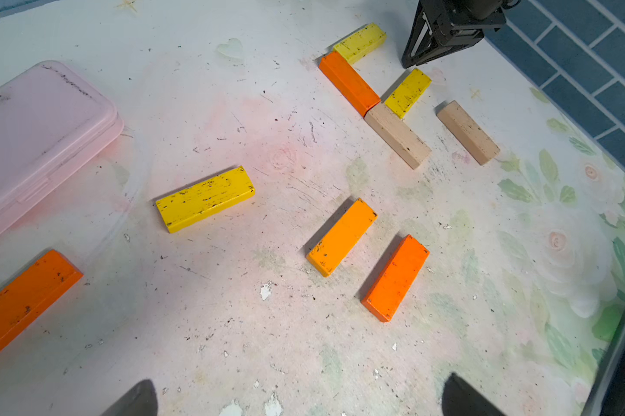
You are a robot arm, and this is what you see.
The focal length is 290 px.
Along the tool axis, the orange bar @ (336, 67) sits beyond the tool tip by 342 millimeters.
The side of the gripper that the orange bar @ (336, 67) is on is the right.
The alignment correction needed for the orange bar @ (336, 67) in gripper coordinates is 46 millimeters to the right and 79 millimeters up.
